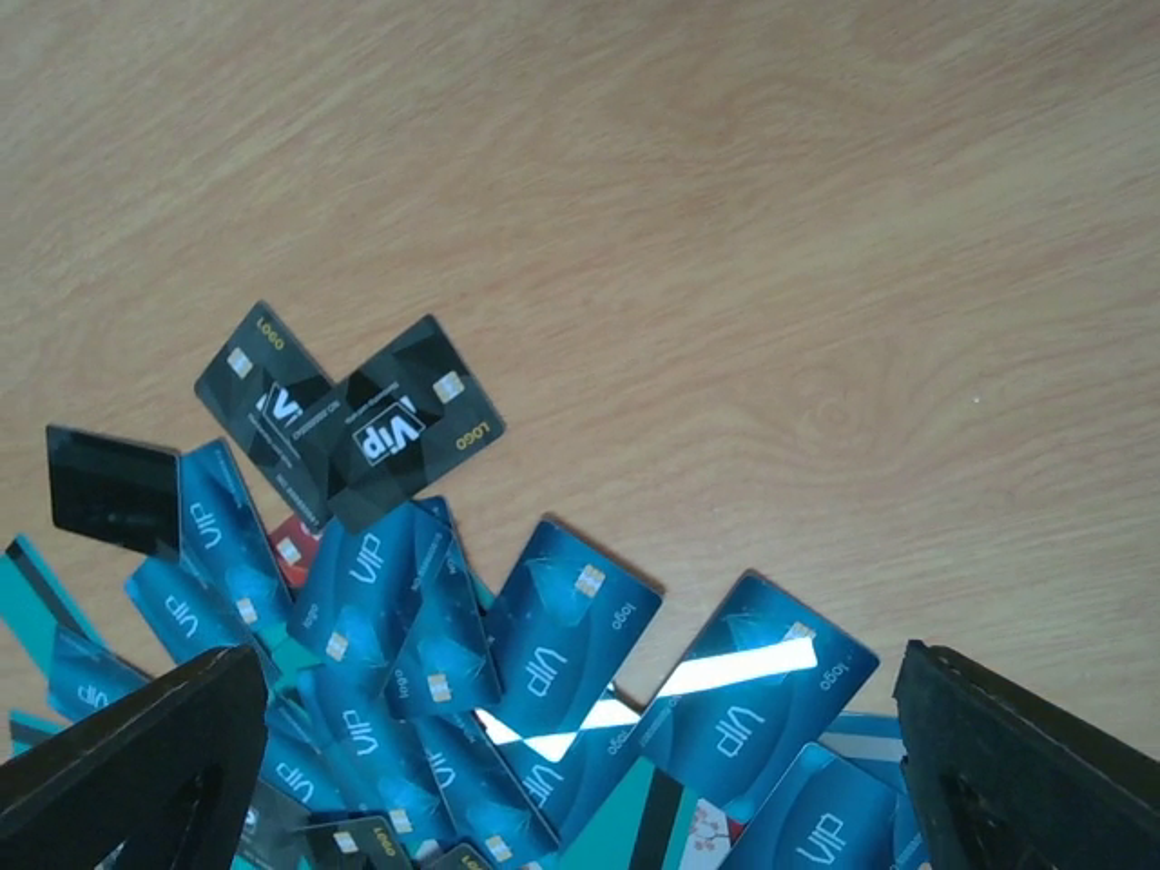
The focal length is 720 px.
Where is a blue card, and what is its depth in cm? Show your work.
Position in the image: (767, 675)
Edge pixels: (687, 653), (807, 740)
Apparent size = √((807 - 687)² + (740 - 653)²) = 148 px
True size ≈ 5.1 cm
Depth = focal length × true size / apparent size = 720 × 5.1 / 148 = 24.8 cm
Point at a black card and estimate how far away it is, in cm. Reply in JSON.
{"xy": [111, 484], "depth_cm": 33.6}
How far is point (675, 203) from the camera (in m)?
0.232
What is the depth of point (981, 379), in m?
0.213
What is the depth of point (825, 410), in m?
0.229
